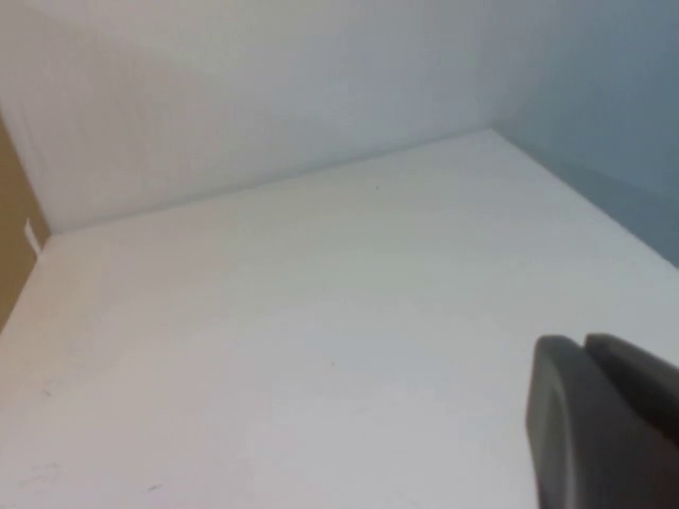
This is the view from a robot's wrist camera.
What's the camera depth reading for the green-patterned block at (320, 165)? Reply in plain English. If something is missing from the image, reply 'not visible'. not visible
